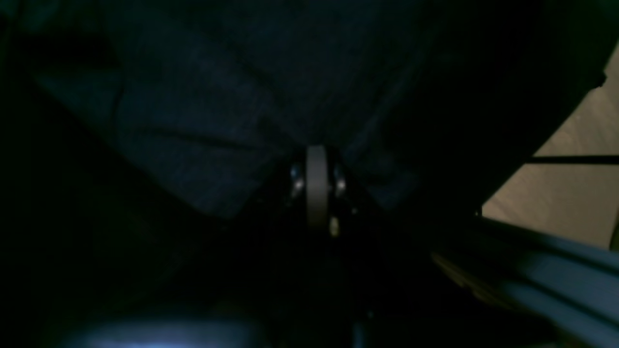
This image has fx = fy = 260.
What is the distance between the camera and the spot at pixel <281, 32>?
0.134 metres

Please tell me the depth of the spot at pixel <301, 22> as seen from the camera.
0.135 metres

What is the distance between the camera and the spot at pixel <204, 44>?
0.130 metres

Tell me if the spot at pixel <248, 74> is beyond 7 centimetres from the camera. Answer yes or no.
Yes

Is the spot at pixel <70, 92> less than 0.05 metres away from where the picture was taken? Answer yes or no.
No

